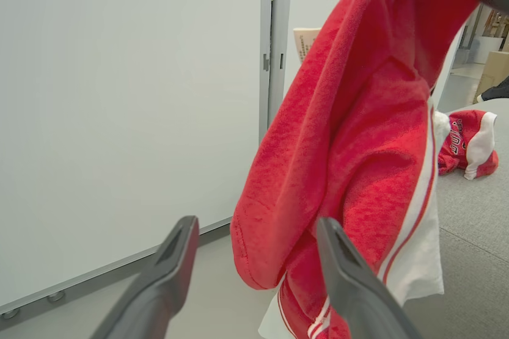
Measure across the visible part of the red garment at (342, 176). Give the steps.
Physical span ≈ 11.1 cm
Edges: (253, 164), (432, 190)
Apparent span = √((432 - 253)² + (190 - 164)²) = 181 px
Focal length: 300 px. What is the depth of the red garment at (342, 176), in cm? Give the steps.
Distance from the camera = focal length × physical span / apparent span = 300 × 11.1 / 181 = 18.4 cm
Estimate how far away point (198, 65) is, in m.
0.620
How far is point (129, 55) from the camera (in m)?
0.534
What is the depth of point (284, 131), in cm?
18.8
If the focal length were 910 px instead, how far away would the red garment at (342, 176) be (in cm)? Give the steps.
Distance from the camera = focal length × physical span / apparent span = 910 × 11.1 / 181 = 55.8 cm
